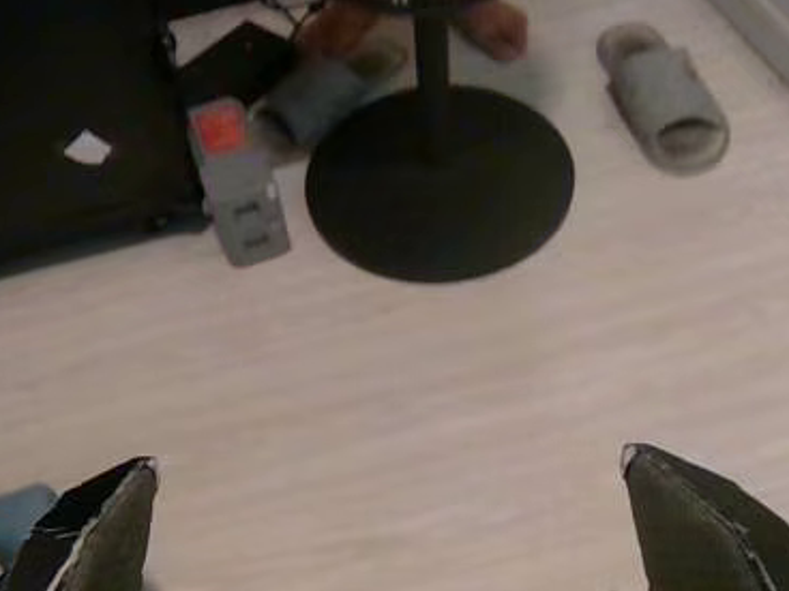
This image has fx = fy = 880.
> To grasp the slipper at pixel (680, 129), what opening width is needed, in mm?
97 millimeters.
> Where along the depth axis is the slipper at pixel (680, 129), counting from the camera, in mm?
1058 millimeters.
